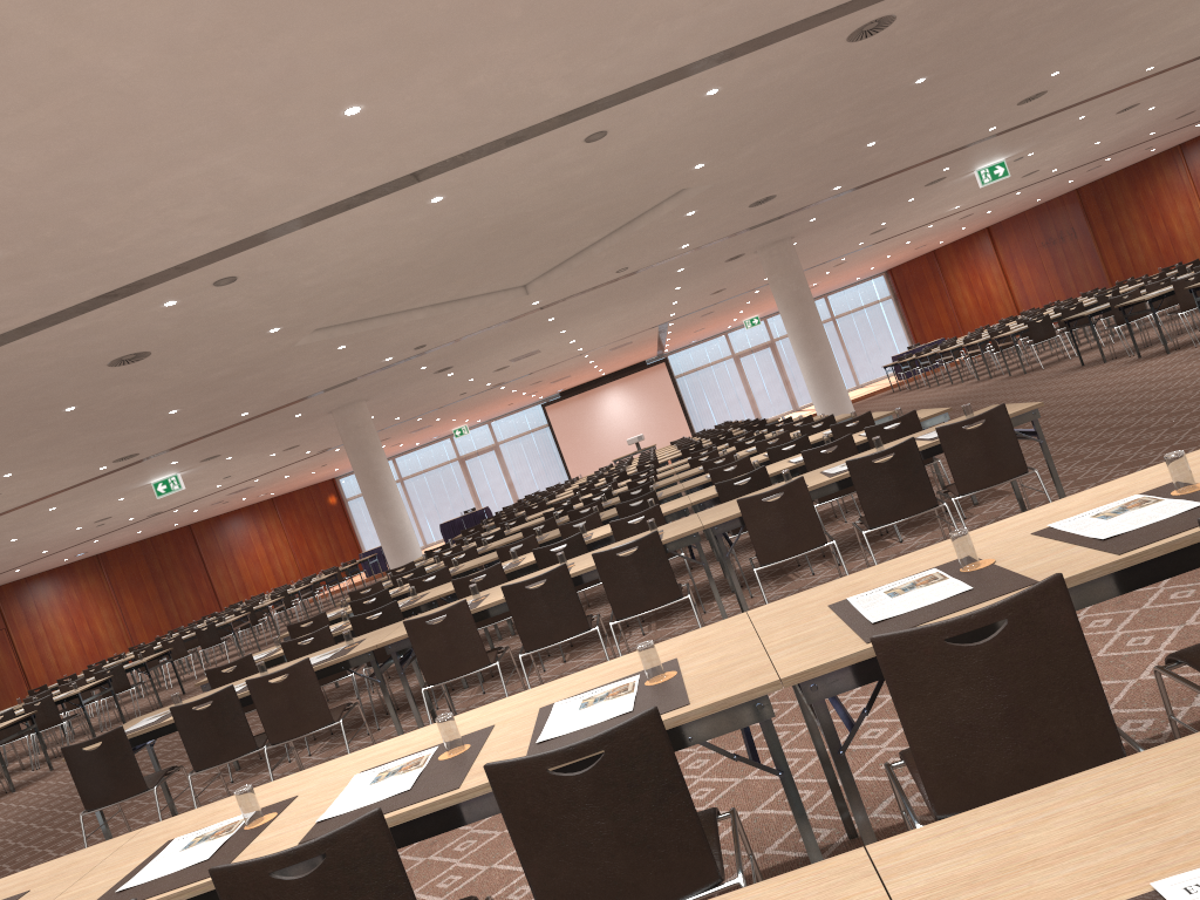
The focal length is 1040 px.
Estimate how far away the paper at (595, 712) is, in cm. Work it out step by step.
Endpoints: (537, 740), (640, 676)
True size ≈ 35.4 cm
Size in the image = √((640 − 537)² + (740 − 676)²) = 121 px
Distance from the camera = focal length × true size / size in the image = 1040 × 35.4 / 121 = 304.3 cm
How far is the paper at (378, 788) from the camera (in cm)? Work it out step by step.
Endpoints: (318, 820), (438, 746)
True size ≈ 41.7 cm
Size in the image = √((438 − 318)² + (820 − 746)²) = 141 px
Distance from the camera = focal length × true size / size in the image = 1040 × 41.7 / 141 = 307.6 cm
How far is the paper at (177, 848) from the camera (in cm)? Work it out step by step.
Endpoints: (117, 891), (252, 813)
True size ≈ 46.9 cm
Size in the image = √((252 − 117)² + (891 − 813)²) = 156 px
Distance from the camera = focal length × true size / size in the image = 1040 × 46.9 / 156 = 312.7 cm
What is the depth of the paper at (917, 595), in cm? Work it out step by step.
Endpoints: (847, 599), (972, 588)
True size ≈ 35.9 cm
Size in the image = √((972 − 847)² + (599 − 588)²) = 125 px
Distance from the camera = focal length × true size / size in the image = 1040 × 35.9 / 125 = 298.7 cm
